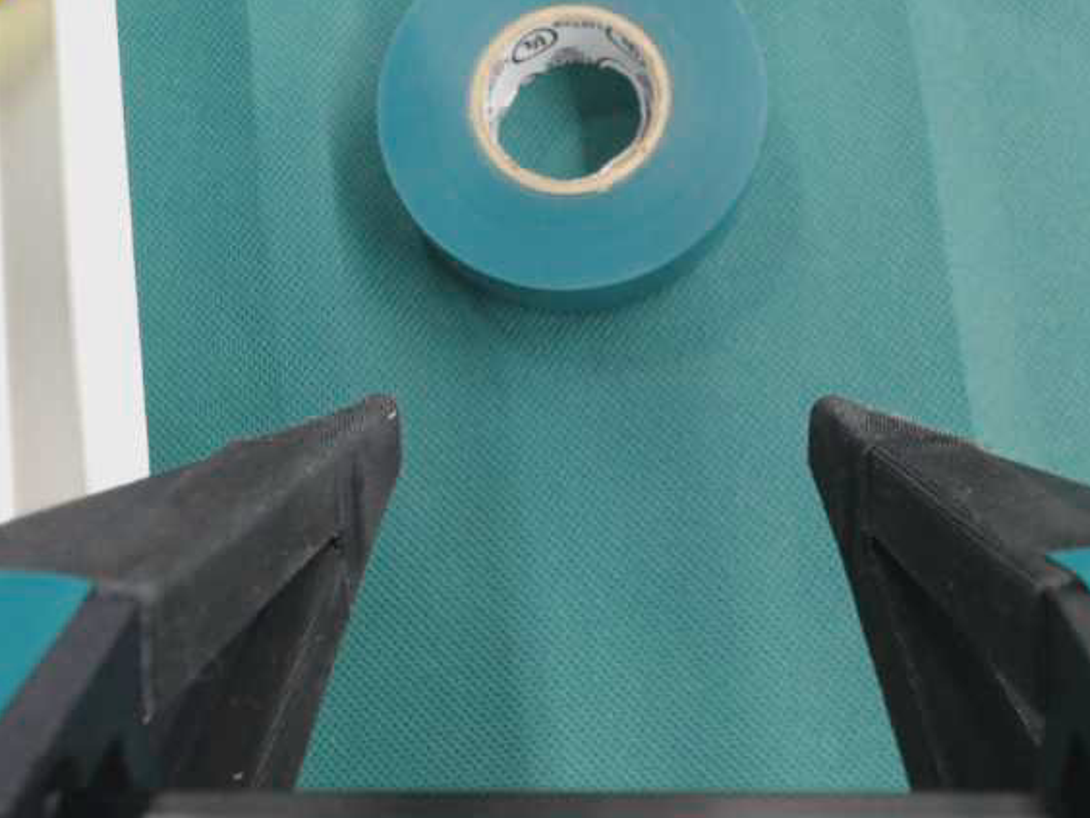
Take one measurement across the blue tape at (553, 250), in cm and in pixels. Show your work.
True size: about 7.2 cm
Edges: (410, 7), (728, 210)
Size in pixels = sqrt((728 - 410)^2 + (210 - 7)^2) = 377 px
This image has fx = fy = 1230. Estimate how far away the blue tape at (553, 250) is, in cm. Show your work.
Distance = focal length * true size / size in pixels = 1230 * 7.2 / 377 = 23.5 cm
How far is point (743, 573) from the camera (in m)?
0.225
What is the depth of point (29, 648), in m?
0.090
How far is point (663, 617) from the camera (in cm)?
22.4
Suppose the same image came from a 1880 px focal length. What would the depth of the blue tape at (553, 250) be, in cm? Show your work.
Distance = focal length * true size / size in pixels = 1880 * 7.2 / 377 = 35.9 cm
